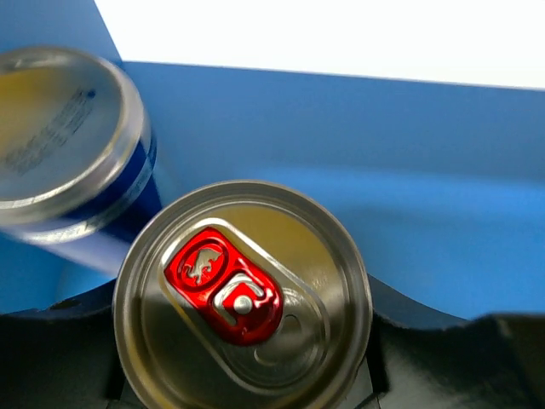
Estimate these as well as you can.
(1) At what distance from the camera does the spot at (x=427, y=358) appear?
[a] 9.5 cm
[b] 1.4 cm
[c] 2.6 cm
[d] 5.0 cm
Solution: [d]
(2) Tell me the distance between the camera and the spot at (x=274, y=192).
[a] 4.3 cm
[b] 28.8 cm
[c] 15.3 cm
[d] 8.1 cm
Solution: [d]
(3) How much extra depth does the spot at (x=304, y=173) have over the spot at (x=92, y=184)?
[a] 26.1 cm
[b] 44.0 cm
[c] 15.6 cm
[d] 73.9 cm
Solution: [c]
